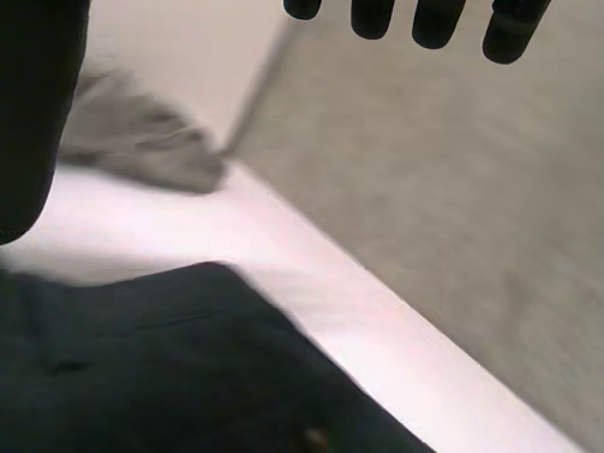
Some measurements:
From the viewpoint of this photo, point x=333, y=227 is eighty centimetres away.
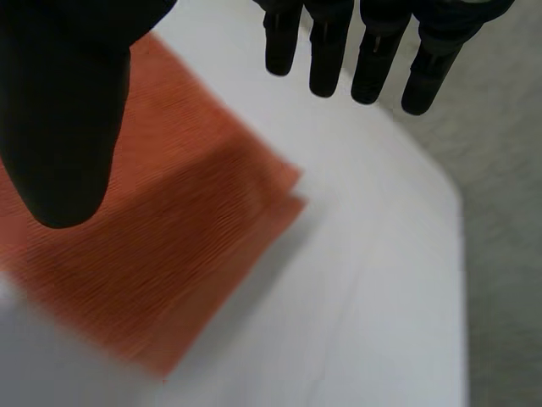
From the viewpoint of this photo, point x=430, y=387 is twenty-five centimetres away.
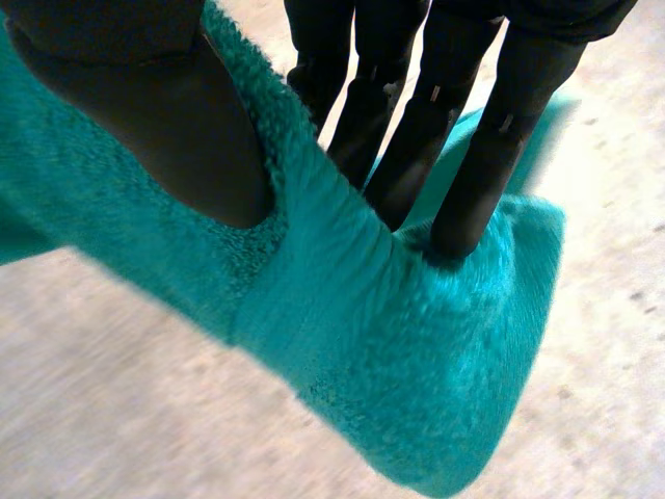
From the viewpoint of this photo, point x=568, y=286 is fifty-eight centimetres away.
